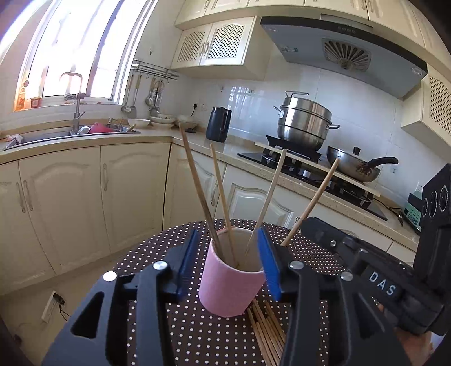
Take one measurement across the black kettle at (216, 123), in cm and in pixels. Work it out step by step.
Actual size ≈ 13.3 cm
Opposite edges: (208, 121), (228, 126)
Size in pixels = sqrt((228 - 208)^2 + (126 - 121)^2) = 21 px
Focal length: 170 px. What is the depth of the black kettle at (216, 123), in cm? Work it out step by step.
Depth = focal length * actual size / size in pixels = 170 * 13.3 / 21 = 107.7 cm
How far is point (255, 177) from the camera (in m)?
0.70
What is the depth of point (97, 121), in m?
0.90
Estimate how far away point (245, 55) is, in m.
0.83
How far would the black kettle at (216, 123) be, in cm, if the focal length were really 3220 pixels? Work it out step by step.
Depth = focal length * actual size / size in pixels = 3220 * 13.3 / 21 = 2039.3 cm
